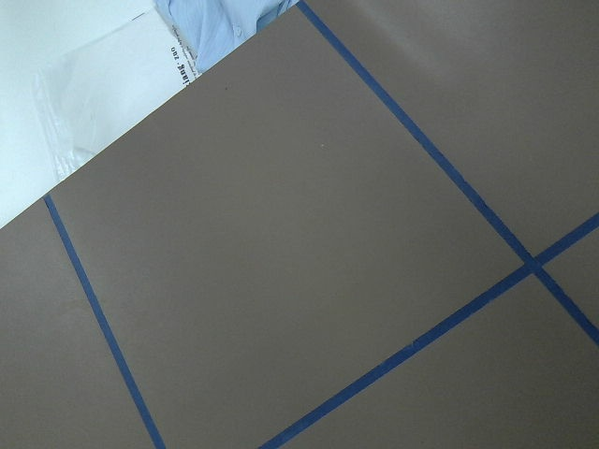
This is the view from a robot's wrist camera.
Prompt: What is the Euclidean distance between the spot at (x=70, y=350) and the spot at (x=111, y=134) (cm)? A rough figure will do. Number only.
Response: 33

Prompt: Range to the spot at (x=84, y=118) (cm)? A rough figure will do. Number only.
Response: 69

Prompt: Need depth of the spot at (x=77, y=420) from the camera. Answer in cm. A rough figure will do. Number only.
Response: 47

